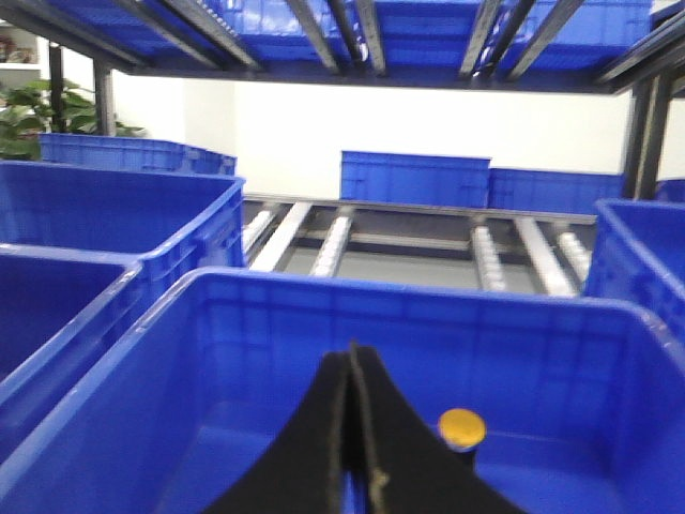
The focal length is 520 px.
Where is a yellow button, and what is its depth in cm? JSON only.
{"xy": [460, 425], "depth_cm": 44.1}
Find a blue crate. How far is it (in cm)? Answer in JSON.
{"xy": [375, 177], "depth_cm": 146.3}
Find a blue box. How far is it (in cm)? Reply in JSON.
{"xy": [134, 154], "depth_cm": 153.4}
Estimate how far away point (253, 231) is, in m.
1.066
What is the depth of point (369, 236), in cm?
115.6
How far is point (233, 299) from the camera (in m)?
0.518
